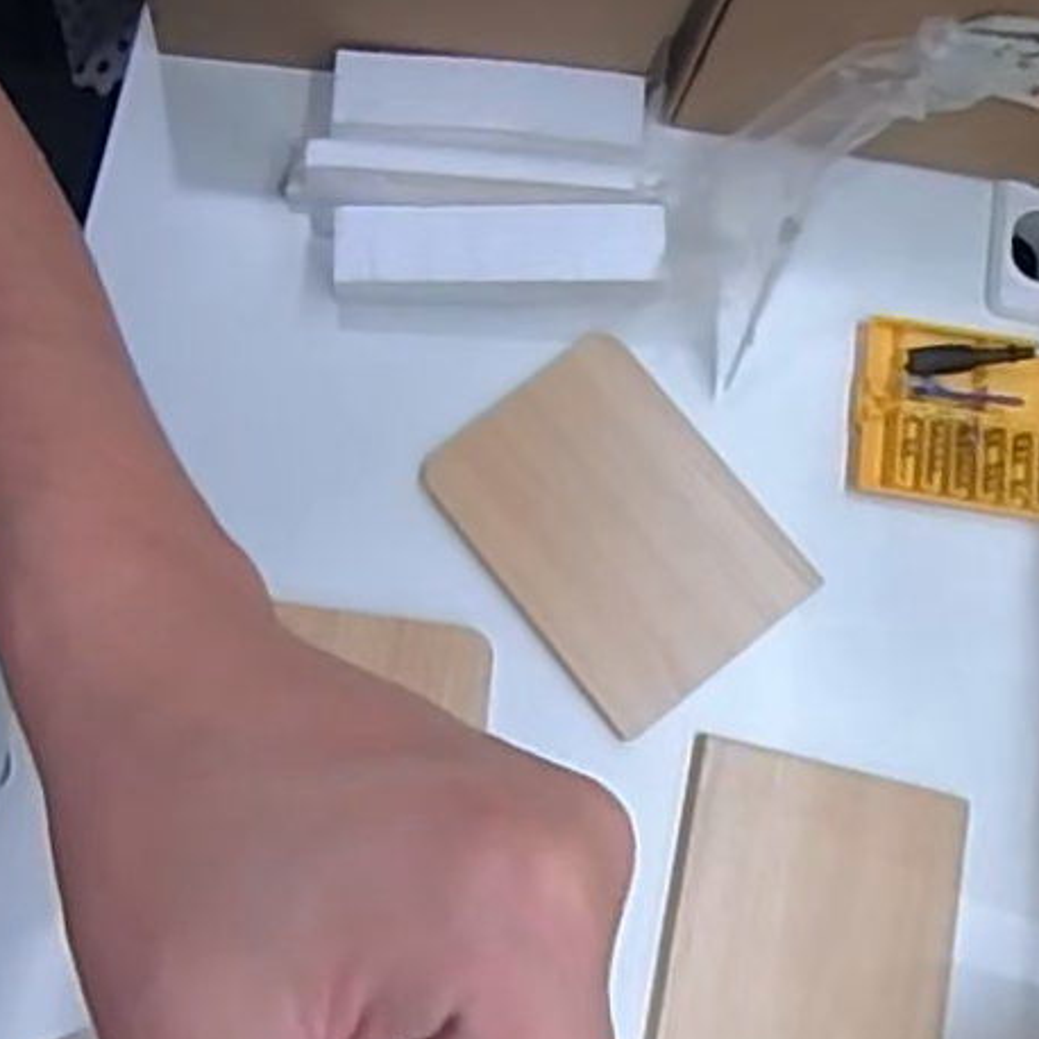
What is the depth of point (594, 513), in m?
0.808
